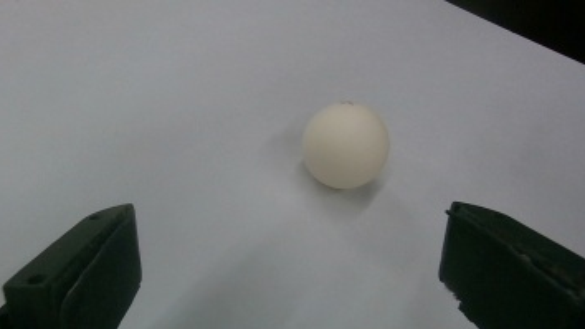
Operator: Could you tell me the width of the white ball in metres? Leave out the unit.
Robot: 0.037
